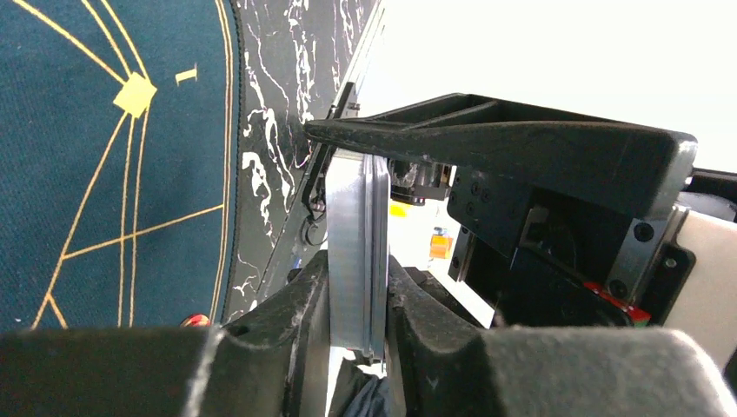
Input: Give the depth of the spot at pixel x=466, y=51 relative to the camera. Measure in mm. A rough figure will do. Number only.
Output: 646
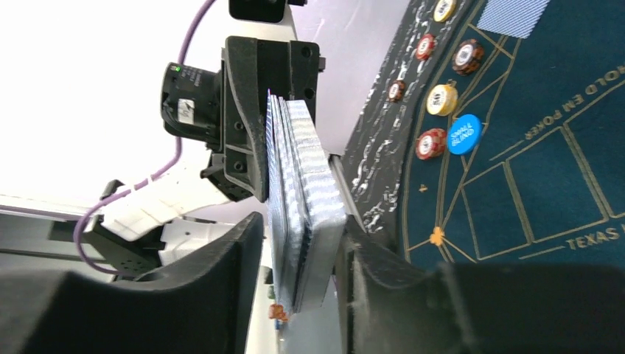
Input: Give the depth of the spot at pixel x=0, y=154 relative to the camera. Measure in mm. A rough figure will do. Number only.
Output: 704
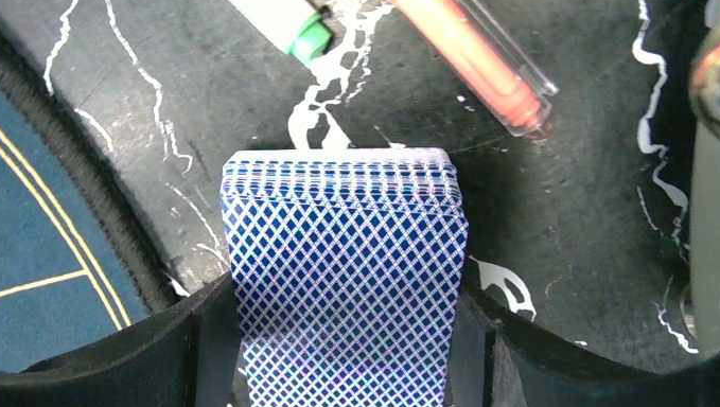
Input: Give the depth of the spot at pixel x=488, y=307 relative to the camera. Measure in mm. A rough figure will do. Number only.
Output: 107
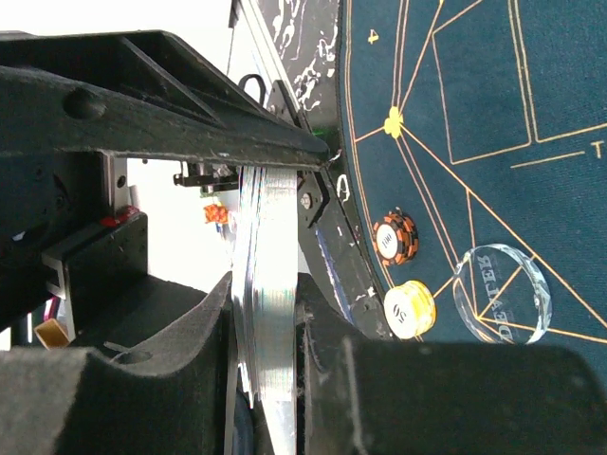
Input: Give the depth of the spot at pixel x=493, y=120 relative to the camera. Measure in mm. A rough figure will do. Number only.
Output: 243
